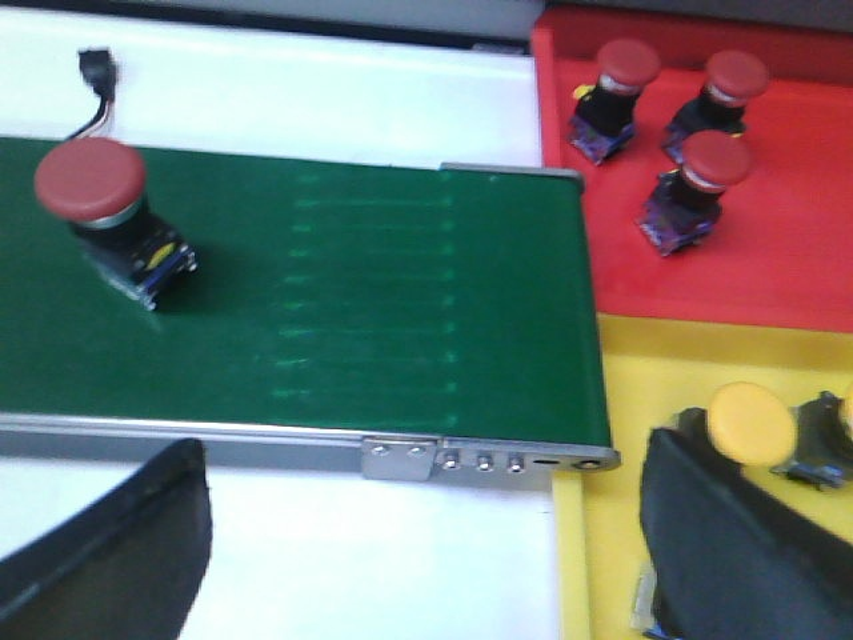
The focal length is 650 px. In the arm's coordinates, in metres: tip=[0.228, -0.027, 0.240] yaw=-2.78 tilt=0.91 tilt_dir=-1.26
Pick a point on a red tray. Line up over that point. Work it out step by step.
Red tray: at (775, 266)
Where the gripper would land: (408, 624)
Gap right in the picture ≈ 0.231 m
Gap up in the picture ≈ 0.202 m
Picture right, in the arm's axes = (cos(yaw), sin(yaw)) = (cos(-2.78), sin(-2.78)) = (-0.935, -0.354)
Picture up, in the arm's axes = (-sin(yaw), cos(yaw)) = (0.354, -0.935)
Move = gap right × picture right + gap up × picture up = 0.231 × (-0.935, -0.354) + 0.202 × (0.354, -0.935) = (-0.144, -0.271) m
Goal = tip + move = (0.228, -0.027) + (-0.144, -0.271) = (0.084, -0.298) m
Length of the move = √((-0.144)² + (-0.271)²) = 0.307 m
Lined up to begin with (within 0.02 m)? 0.307 ≥ 0.02, so no
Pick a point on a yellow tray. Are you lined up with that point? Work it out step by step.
Yellow tray: at (664, 366)
Where the gripper would land: (408, 624)
Gap right in the picture ≈ 0.147 m
Gap up in the picture ≈ 0.132 m
Picture right, in the arm's axes = (cos(yaw), sin(yaw)) = (cos(-2.78), sin(-2.78)) = (-0.935, -0.354)
Picture up, in the arm's axes = (-sin(yaw), cos(yaw)) = (0.354, -0.935)
Move = gap right × picture right + gap up × picture up = 0.147 × (-0.935, -0.354) + 0.132 × (0.354, -0.935) = (-0.091, -0.175) m
Goal = tip + move = (0.228, -0.027) + (-0.091, -0.175) = (0.137, -0.202) m
Length of the move = √((-0.091)² + (-0.175)²) = 0.197 m
Lined up (within 0.02 m)? 0.197 ≥ 0.02, so no
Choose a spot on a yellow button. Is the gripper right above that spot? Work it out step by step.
Yellow button: at (751, 423)
Where the gripper would land: (408, 624)
Gap right in the picture ≈ 0.146 m
Gap up in the picture ≈ 0.070 m
Picture right, in the arm's axes = (cos(yaw), sin(yaw)) = (cos(-2.78), sin(-2.78)) = (-0.935, -0.354)
Picture up, in the arm's axes = (-sin(yaw), cos(yaw)) = (0.354, -0.935)
Move = gap right × picture right + gap up × picture up = 0.146 × (-0.935, -0.354) + 0.070 × (0.354, -0.935) = (-0.112, -0.117) m
Goal = tip + move = (0.228, -0.027) + (-0.112, -0.117) = (0.116, -0.144) m
Length of the move = √((-0.112)² + (-0.117)²) = 0.162 m
Lined up (within 0.02 m)? 0.162 ≥ 0.02, so no
